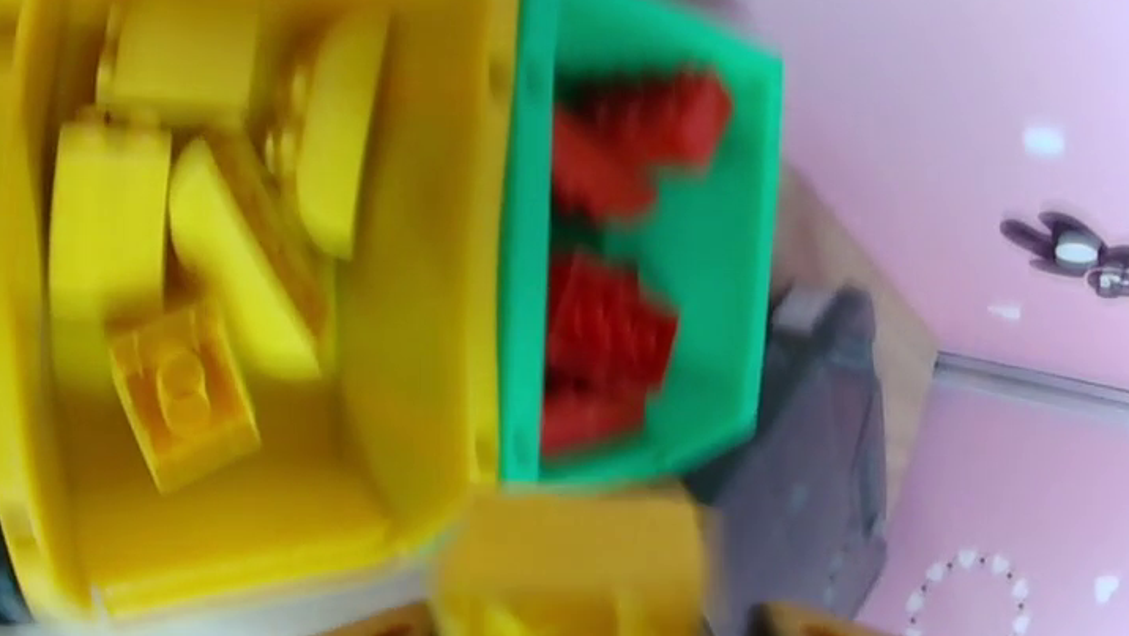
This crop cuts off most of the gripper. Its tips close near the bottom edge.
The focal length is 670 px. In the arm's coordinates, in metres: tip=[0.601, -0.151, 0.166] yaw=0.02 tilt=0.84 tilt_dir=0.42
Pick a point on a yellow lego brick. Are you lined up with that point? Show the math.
Yellow lego brick: at (573, 633)
Spot straight below the gripper: (272, 397)
Gap right in the picture ≈ -0.016 m (measured in the arm's xy plane; from this camera angle, the point appears right of the landing spot)
Gap up in the picture ≈ 0.013 m (measured in the arm's xy plane; from this camera angle, the point appears below the landing spot)
Picture right, in the arm's axes = (cos(yaw), sin(yaw)) = (cos(0.02), sin(0.02)) = (1.000, 0.020)
Picture up, in the arm's axes = (-sin(yaw), cos(yaw)) = (-0.020, 1.000)
Move = gap right · picture right + gap up · picture up = -0.016 · (1.000, 0.020) + 0.013 · (-0.020, 1.000) = (-0.016, 0.013) m
Target = tip + move = (0.601, -0.151) + (-0.016, 0.013) = (0.585, -0.138) m
Distance to move = √((-0.016)² + 0.013²) = 0.021 m
Lined up (within 0.02 m)? 0.021 ≥ 0.02, so no
